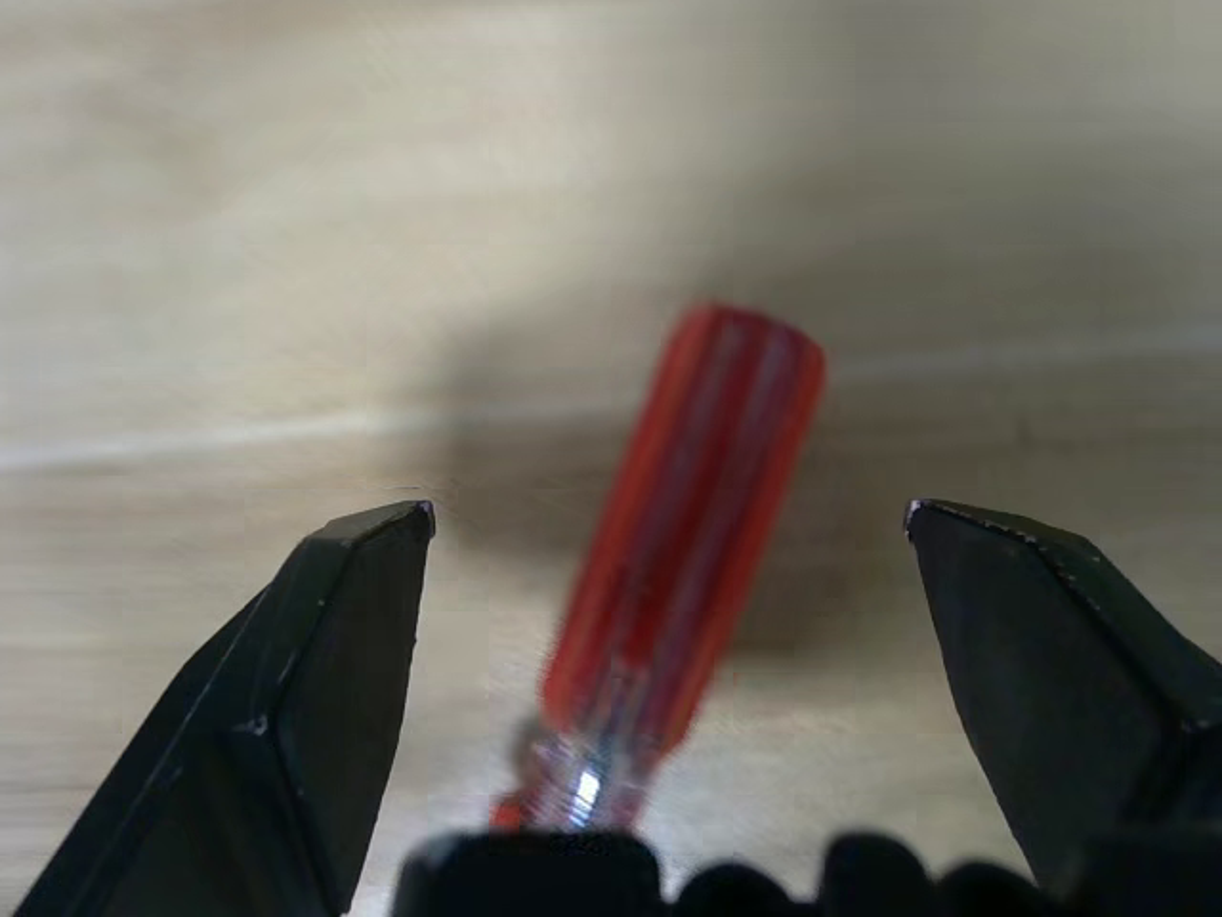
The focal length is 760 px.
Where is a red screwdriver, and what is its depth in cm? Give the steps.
Pixel: (697, 491)
Edge pixels: (588, 555), (737, 610)
Apparent size = sqrt((737 - 588)**2 + (610 - 555)**2) = 159 px
Physical size ~ 2.2 cm
Distance = focal length * physical size / apparent size = 760 * 2.2 / 159 = 10.5 cm
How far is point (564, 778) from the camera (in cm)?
10.9
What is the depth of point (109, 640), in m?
0.13
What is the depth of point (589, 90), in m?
0.12
